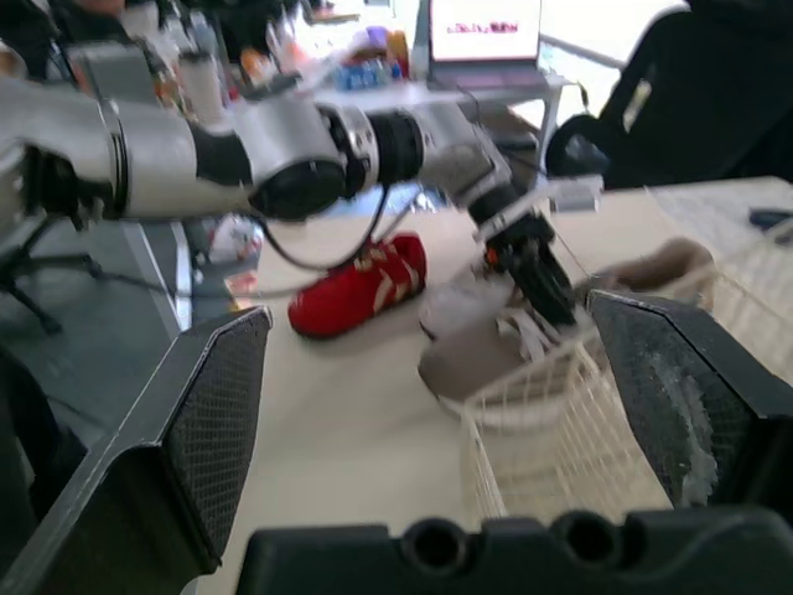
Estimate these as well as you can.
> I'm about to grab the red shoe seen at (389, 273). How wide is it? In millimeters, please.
roughly 57 millimeters
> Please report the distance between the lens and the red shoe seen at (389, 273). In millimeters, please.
484 millimeters.
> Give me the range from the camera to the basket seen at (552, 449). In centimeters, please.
I'd say 38.4 centimeters.
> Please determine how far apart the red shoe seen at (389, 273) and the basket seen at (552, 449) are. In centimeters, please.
~22.1 centimeters
